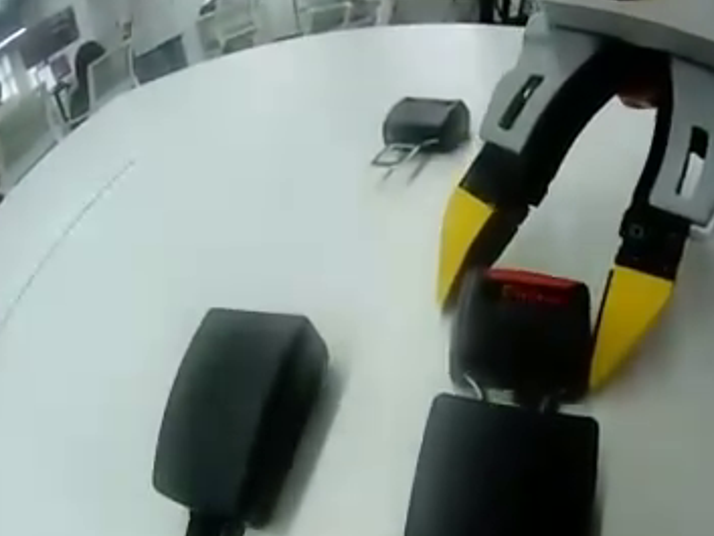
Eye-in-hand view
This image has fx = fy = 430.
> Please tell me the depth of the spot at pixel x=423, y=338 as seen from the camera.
0.167 m
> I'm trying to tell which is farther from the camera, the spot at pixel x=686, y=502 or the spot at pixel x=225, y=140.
the spot at pixel x=225, y=140
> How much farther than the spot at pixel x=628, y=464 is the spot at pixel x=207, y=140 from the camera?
0.279 m
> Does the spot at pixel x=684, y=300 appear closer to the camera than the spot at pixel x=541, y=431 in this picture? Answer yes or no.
no
